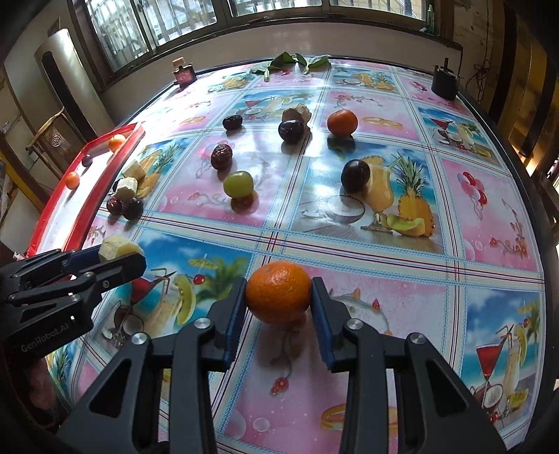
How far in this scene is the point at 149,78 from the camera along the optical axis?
1094 millimetres

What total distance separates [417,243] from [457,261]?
0.040m

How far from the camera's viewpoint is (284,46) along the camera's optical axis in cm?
87.4

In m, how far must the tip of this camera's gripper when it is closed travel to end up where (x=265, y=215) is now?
0.066

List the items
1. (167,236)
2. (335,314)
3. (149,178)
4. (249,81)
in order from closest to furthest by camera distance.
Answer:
(335,314) < (167,236) < (149,178) < (249,81)

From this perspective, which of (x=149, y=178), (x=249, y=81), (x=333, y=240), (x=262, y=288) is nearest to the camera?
(x=262, y=288)

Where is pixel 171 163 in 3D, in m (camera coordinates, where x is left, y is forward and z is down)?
(0.135, 0.244, -0.086)

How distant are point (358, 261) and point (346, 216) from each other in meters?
0.039

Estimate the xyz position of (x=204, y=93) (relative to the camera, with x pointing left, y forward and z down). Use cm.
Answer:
(16.0, 38.4, -30.0)

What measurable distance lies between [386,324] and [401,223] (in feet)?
0.261

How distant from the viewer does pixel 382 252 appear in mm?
140

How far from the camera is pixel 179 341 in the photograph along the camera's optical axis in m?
0.064

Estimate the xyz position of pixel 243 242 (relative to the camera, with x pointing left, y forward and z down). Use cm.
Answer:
(2.6, 16.4, 1.0)

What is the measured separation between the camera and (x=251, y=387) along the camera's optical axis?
0.105m

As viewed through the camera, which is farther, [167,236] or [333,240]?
[167,236]

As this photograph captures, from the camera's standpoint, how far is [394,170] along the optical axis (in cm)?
18.0

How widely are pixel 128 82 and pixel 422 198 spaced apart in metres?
2.009

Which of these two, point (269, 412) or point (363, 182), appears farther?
point (363, 182)

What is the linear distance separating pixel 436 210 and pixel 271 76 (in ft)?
1.342

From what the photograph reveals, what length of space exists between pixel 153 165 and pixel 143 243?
13.2cm

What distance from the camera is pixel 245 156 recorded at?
220 millimetres

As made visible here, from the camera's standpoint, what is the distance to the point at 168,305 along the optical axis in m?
0.145

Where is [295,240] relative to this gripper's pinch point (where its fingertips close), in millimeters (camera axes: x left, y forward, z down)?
(-12, 28, -29)

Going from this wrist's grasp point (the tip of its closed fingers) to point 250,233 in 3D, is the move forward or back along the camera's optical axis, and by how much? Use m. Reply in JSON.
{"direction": "forward", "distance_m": 0.038}

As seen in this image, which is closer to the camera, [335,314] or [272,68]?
[335,314]

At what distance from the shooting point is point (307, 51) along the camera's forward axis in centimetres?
87.2

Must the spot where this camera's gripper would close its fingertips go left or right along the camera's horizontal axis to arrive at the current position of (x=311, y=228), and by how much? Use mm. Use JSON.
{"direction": "right", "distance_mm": 25}
